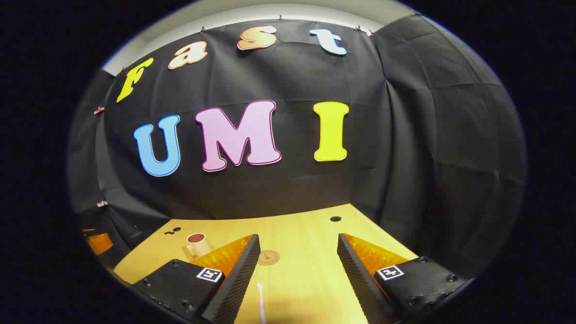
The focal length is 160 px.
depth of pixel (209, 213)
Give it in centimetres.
72.7 cm

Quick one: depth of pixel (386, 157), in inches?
30.4 in

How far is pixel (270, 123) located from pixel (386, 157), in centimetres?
66.6 cm

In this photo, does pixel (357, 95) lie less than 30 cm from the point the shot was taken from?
no

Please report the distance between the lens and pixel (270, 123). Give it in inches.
26.3 in

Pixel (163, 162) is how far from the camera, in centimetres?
60.0 cm

